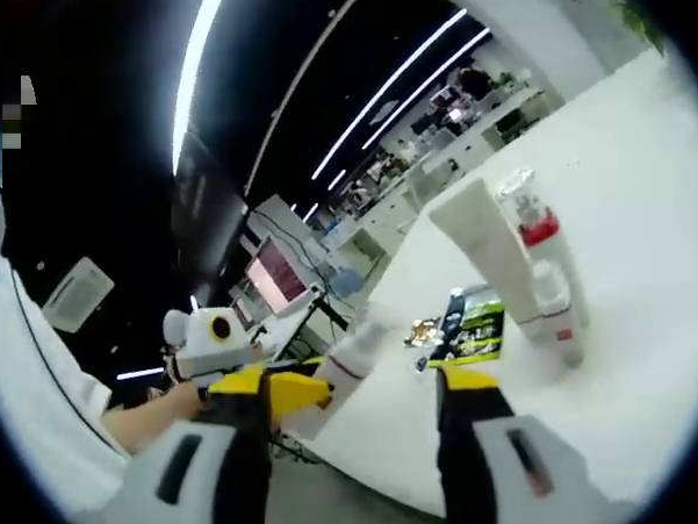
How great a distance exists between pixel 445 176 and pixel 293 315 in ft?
13.91

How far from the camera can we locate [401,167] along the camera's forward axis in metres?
5.05

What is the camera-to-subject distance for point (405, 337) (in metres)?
0.44

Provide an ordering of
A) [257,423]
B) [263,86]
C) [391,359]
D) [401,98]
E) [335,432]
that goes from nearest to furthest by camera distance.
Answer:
[257,423]
[335,432]
[391,359]
[263,86]
[401,98]

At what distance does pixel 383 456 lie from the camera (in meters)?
0.23

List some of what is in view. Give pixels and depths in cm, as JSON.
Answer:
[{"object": "tube", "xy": [483, 251], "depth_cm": 19.1}, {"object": "white bottle", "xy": [353, 361], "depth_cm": 13.8}]

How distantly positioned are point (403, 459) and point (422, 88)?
620.3 cm

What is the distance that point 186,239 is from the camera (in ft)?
2.86

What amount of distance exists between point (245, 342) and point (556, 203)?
53.2cm

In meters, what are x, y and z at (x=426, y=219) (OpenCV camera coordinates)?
(0.326, -0.181, 0.977)

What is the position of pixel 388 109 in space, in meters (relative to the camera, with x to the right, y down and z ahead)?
(0.939, -3.677, 5.004)

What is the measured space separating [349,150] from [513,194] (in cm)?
582.1

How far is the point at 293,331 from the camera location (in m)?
0.64

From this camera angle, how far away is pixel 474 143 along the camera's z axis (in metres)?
1.86

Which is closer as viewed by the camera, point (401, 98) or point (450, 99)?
point (450, 99)

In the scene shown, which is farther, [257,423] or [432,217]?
[432,217]

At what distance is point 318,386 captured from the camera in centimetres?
13.6

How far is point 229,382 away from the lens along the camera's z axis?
3.48 inches
